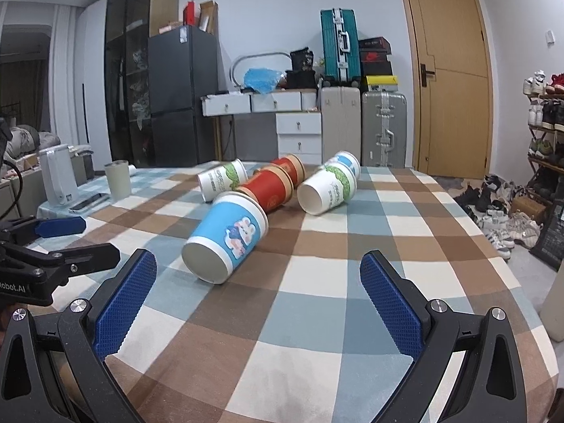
the depth move for the red cup located at [270, 186] to reach the phone, relative to the camera, is farther
In terms of distance from the viewer, the phone is, compared with the blue paper cup located at [221, 243], farther.
The photo shows the phone, relative to the blue paper cup located at [221, 243], on the left.
direction to move the phone to reach the red cup located at [270, 186], left or right: right
